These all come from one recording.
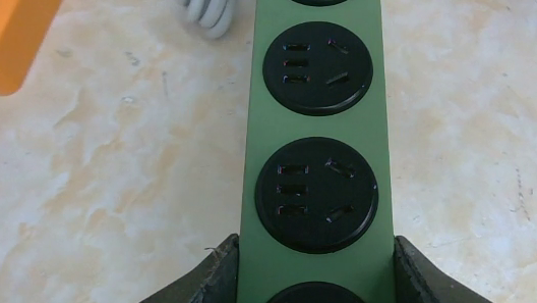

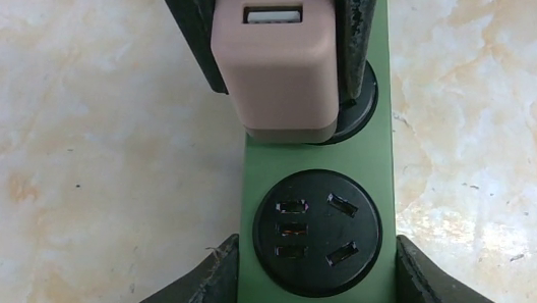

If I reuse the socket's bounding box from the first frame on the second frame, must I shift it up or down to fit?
down
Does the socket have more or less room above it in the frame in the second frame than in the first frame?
more
